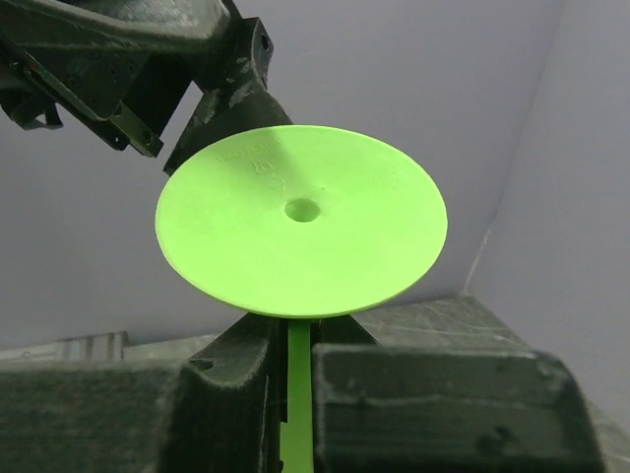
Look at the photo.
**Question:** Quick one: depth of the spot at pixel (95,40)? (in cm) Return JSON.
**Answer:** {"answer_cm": 13}

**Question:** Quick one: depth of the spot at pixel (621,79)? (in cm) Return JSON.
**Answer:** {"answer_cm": 63}

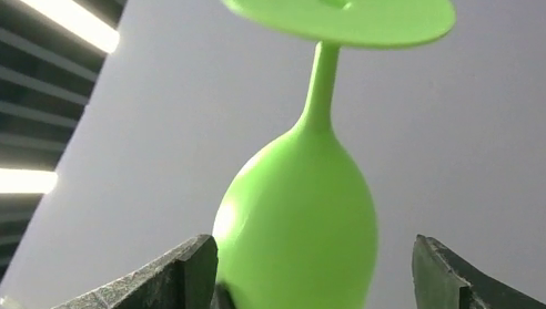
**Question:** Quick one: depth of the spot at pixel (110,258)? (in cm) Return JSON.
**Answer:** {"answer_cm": 66}

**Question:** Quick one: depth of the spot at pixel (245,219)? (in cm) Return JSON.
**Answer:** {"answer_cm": 20}

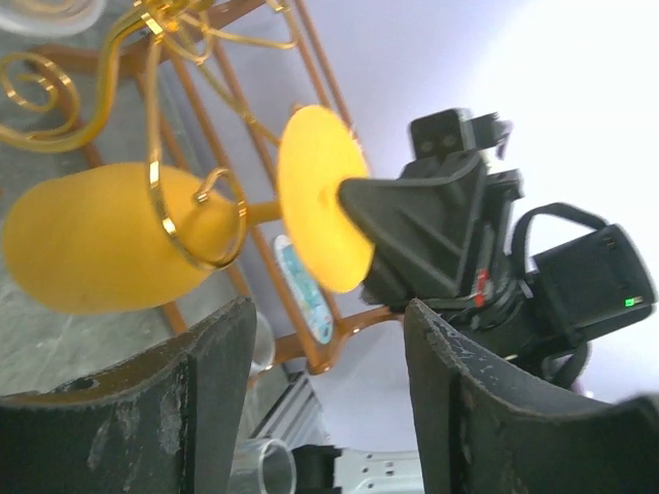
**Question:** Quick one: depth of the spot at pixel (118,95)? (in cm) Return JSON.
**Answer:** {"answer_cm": 64}

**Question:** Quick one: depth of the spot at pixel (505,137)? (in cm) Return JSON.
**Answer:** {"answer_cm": 31}

